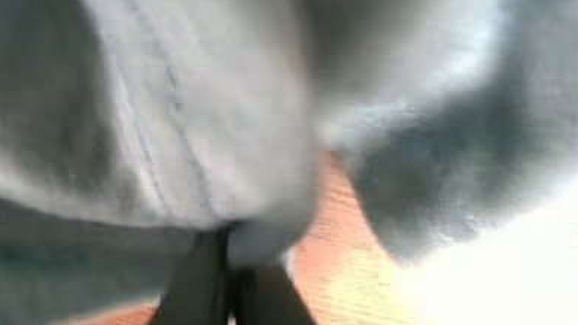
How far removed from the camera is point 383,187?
9.8 cm

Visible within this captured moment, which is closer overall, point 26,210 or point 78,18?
point 78,18

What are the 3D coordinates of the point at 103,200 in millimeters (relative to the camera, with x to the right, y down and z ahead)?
(-39, 8, 98)

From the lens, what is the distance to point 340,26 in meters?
0.081

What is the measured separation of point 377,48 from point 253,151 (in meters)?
0.029

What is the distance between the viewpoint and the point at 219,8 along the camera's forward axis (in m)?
0.076

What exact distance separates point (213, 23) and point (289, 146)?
27 millimetres

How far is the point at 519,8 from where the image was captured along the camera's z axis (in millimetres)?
80

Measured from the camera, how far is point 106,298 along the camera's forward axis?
0.362 ft

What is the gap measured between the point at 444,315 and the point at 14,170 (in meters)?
0.101

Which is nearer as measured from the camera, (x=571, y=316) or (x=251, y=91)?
(x=251, y=91)

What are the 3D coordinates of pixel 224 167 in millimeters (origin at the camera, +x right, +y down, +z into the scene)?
(-13, 1, 94)

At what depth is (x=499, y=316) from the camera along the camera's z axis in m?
0.120

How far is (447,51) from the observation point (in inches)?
3.29

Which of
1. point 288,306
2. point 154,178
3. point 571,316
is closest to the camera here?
point 288,306

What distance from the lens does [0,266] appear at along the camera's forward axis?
0.107 m

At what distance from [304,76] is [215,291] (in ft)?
0.128

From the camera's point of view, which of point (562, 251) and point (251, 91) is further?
point (562, 251)

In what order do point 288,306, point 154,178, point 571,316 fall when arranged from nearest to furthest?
point 288,306
point 154,178
point 571,316

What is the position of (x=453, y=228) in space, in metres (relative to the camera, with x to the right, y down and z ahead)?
(0.031, 0.013, 0.099)

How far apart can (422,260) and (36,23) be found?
0.089 m

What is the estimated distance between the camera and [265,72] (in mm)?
83
